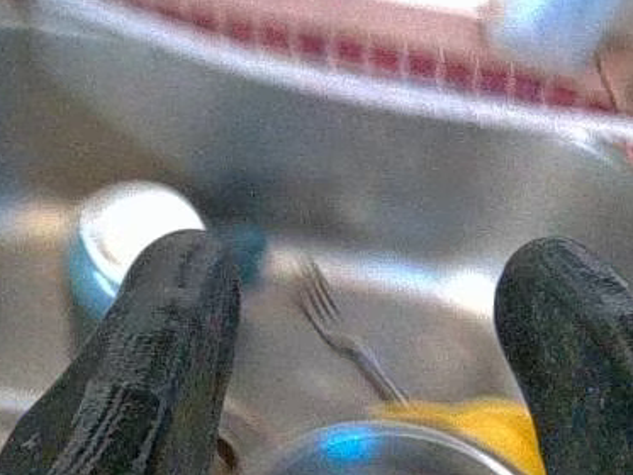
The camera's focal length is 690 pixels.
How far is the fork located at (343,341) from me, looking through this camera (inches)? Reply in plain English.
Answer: The estimated depth of the fork located at (343,341) from the camera is 15.5 in.
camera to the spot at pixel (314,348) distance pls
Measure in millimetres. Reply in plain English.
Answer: From the viewpoint of this photo, the spot at pixel (314,348) is 390 mm away.
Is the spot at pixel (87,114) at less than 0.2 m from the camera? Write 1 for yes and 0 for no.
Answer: 0
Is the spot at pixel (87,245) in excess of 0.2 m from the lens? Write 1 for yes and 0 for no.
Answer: 1
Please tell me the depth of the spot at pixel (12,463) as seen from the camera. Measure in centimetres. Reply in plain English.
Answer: Looking through the camera, the spot at pixel (12,463) is about 6.1 cm away.
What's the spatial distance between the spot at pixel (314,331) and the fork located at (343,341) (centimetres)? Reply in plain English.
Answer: Taking depth into account, the spot at pixel (314,331) and the fork located at (343,341) are 1.8 cm apart.
